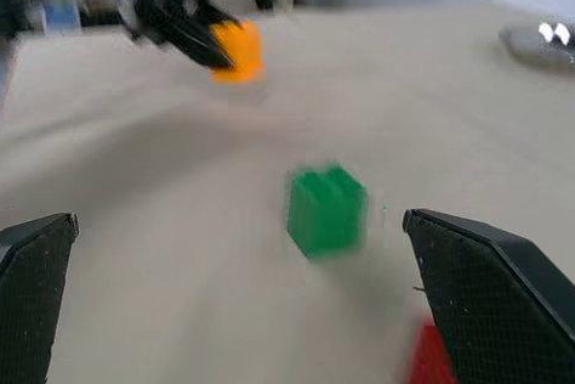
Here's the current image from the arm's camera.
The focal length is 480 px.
More than 9 cm wide: is that true of the green cube at x=328, y=209?
no
Of the two, the green cube at x=328, y=209 and the orange-yellow cube at x=237, y=49, which is closest to the camera?
the green cube
